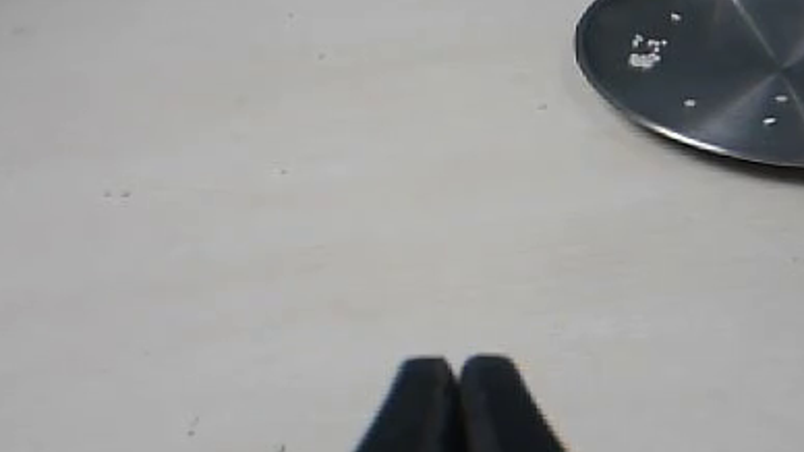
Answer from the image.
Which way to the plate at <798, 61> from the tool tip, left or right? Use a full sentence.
With the gripper as reference, the plate at <798, 61> sits to the right.

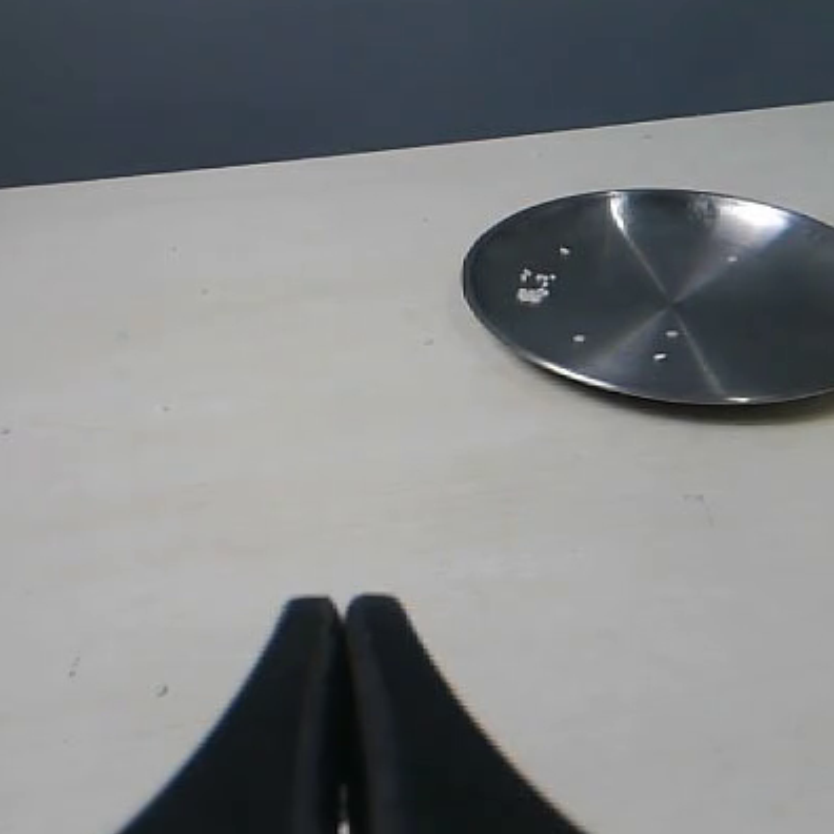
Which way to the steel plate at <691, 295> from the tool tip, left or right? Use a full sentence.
With the gripper as reference, the steel plate at <691, 295> sits to the right.

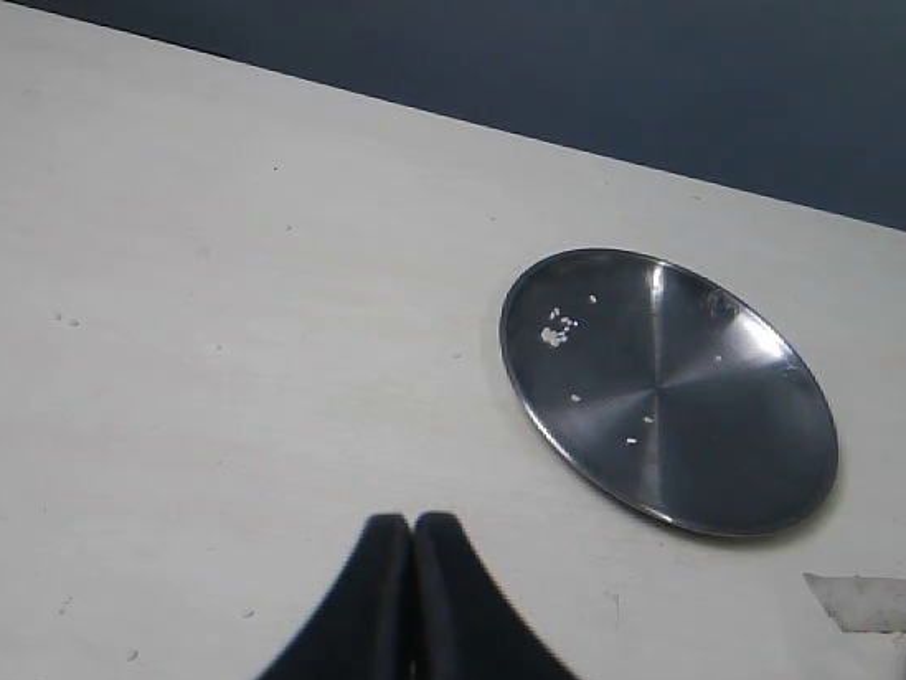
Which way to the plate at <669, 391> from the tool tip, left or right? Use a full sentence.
With the gripper as reference, the plate at <669, 391> sits to the right.

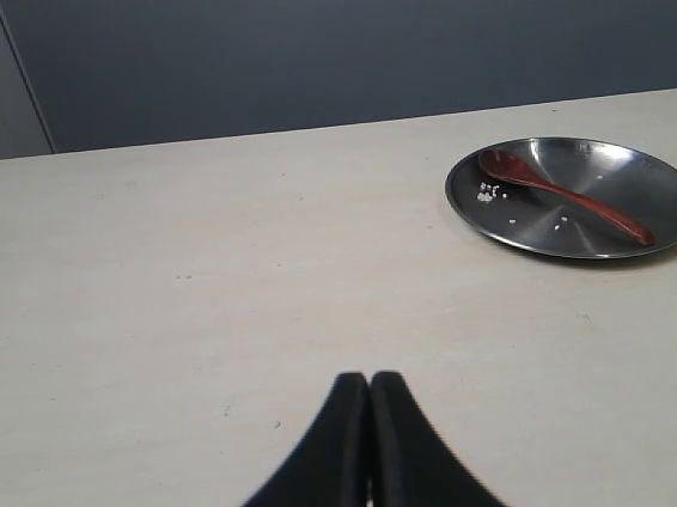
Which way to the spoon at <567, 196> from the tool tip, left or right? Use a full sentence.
With the gripper as reference, the spoon at <567, 196> sits to the right.

